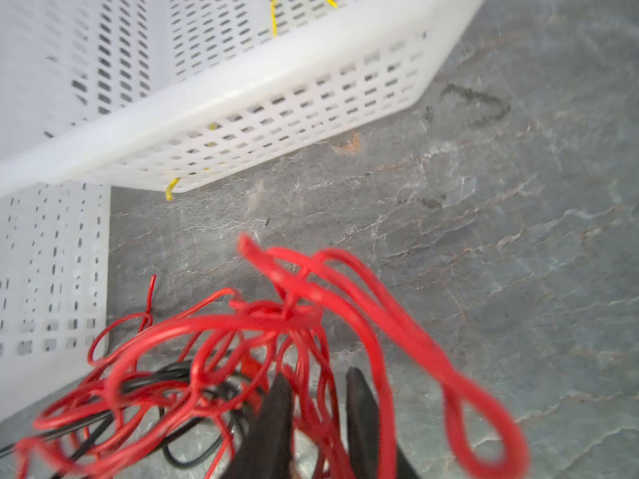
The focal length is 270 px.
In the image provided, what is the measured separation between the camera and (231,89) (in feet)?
0.271

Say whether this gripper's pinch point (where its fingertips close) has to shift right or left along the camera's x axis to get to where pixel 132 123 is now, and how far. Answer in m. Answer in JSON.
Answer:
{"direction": "left", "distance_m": 0.062}

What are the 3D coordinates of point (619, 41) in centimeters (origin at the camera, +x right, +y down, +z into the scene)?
(17.5, -10.8, 15.3)

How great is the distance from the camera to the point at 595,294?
0.444 ft

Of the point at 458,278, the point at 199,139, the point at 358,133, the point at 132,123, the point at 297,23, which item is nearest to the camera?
the point at 132,123

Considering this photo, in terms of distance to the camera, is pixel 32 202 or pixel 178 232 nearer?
pixel 32 202

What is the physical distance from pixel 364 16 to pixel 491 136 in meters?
0.126

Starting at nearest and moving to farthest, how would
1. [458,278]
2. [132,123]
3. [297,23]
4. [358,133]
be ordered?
[132,123], [458,278], [358,133], [297,23]

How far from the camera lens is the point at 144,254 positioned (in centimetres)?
21.5

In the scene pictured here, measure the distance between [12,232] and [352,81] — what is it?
19.1 cm

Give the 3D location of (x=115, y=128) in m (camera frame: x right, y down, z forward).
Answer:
(-0.070, -0.036, 0.090)

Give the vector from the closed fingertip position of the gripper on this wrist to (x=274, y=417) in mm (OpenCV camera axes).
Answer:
(-11, -2, -22)

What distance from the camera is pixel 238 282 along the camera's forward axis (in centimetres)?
18.8

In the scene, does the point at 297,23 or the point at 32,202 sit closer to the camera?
the point at 32,202

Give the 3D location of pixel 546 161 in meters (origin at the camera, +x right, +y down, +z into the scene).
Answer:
(0.129, -0.042, 0.152)

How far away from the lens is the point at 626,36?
15.2 cm

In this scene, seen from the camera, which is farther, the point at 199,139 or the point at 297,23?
the point at 297,23

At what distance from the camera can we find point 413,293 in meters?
0.158

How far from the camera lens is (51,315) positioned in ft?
0.527

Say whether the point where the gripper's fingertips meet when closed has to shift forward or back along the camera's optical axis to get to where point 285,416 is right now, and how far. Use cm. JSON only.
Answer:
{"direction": "back", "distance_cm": 2.0}

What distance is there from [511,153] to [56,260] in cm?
28.5

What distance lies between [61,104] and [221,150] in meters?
0.103

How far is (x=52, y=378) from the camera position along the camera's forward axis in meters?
0.164

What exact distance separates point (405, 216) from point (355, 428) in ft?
0.395

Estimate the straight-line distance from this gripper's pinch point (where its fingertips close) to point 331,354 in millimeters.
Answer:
70

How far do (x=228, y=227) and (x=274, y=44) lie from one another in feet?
0.454

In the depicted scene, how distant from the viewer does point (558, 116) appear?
0.506 ft
